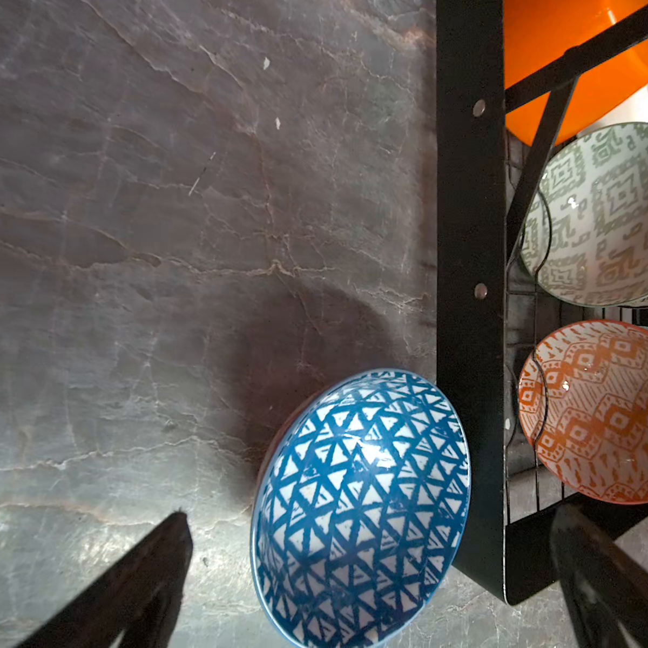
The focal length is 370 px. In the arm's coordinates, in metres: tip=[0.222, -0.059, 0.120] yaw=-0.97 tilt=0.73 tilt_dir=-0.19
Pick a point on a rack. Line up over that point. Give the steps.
Rack: pixel (469, 224)
Going straight down, the gripper lands at: (249, 431)
Offset right in the image: about 0.108 m
Offset up in the image: about 0.105 m
Image right, in the arm's axes = (cos(yaw), sin(yaw)) = (cos(-0.97), sin(-0.97)) = (0.565, -0.825)
Image up, in the arm's axes = (-sin(yaw), cos(yaw)) = (0.825, 0.565)
Move = offset right * image right + offset up * image up = 0.108 * (0.565, -0.825) + 0.105 * (0.825, 0.565) = (0.148, -0.030) m
Target = tip + move = (0.222, -0.059) + (0.148, -0.030) = (0.370, -0.089) m
Distance to move = sqrt(0.148^2 + (-0.030)^2) = 0.151 m
Already lined up (within 0.02 m)? 0.151 >= 0.02, so no
